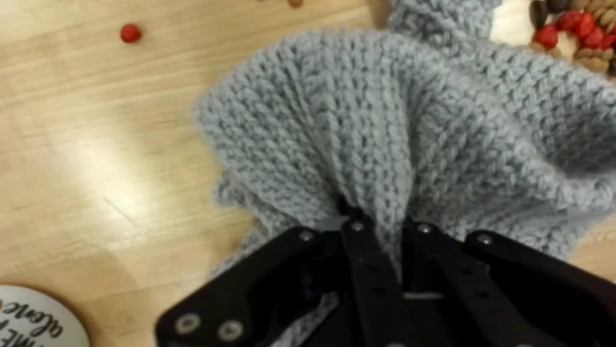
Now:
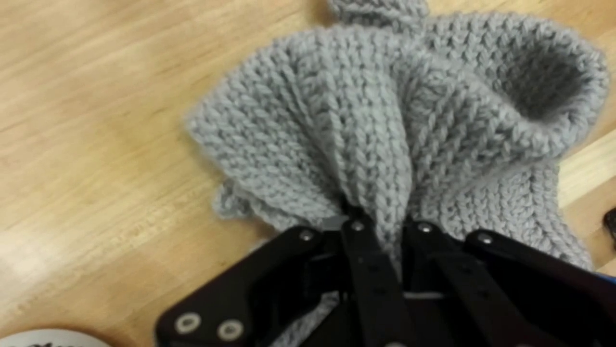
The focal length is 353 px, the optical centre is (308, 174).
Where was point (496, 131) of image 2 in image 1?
moved
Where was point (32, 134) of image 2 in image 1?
[48, 145]
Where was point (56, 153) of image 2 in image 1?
[63, 163]
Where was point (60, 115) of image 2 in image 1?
[71, 136]
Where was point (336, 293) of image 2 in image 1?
moved
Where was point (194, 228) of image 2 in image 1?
[160, 250]
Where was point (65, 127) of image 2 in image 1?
[73, 146]
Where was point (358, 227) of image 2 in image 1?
on the gripper
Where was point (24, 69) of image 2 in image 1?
[50, 94]
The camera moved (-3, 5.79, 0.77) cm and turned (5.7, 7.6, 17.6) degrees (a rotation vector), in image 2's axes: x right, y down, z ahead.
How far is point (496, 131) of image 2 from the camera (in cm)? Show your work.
Same point in image 1: it moved, so can't triangulate
Estimated depth ≈ 13.0 cm
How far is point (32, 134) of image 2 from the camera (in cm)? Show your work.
Same point in image 1: (48, 145)
Lens distortion: small
With the camera's turn undone = (48, 145) rotated by (-5.7, -7.6, -17.6) degrees = (-25, 276)
Parallax in y = 276 − 134 = 142 px
Pixels from centre = 276 − 174 = 102 px
Depth = (focal length × move down − pixels from centre × move ahead) ÷ parallax = (353 × 5.79 − 102 × 0.77) ÷ 142 = (2043.87 − 78.54) ÷ 142 = 1965.33 ÷ 142 = 13.8 cm
